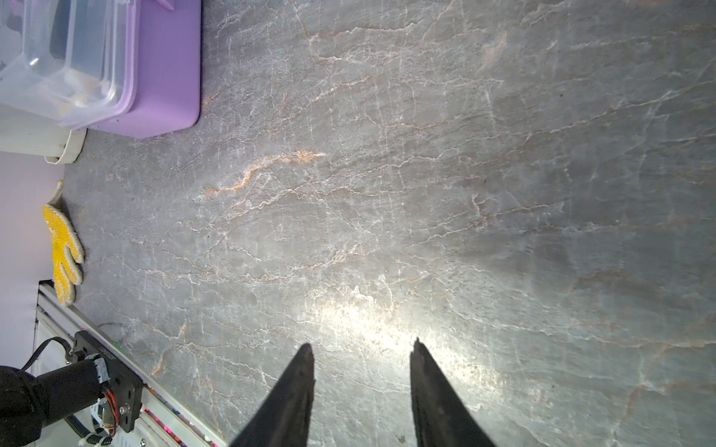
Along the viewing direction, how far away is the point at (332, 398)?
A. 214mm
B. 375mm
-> A. 214mm
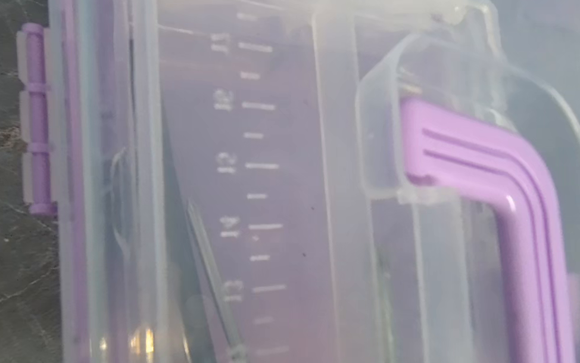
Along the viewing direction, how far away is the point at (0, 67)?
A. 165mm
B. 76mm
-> A. 165mm
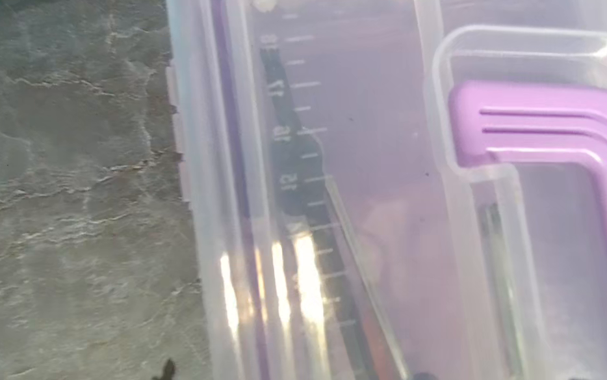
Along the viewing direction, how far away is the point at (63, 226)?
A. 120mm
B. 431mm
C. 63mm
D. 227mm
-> D. 227mm
